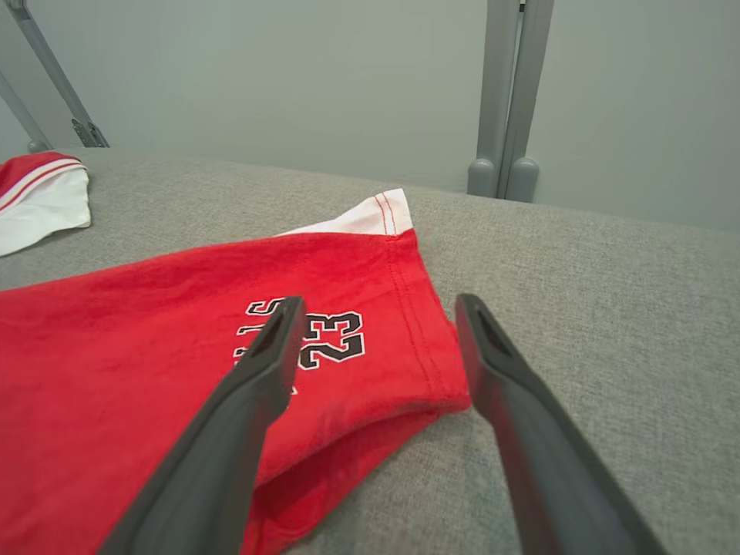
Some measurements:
The scene depth at the spot at <735, 241> is 22.7 centimetres.
The spot at <398, 115> sits deeper in the scene than the spot at <404, 284>, by 36.1 centimetres.
Of the spot at <386, 209> and the spot at <52, 257>, nearest the camera position is the spot at <386, 209>.
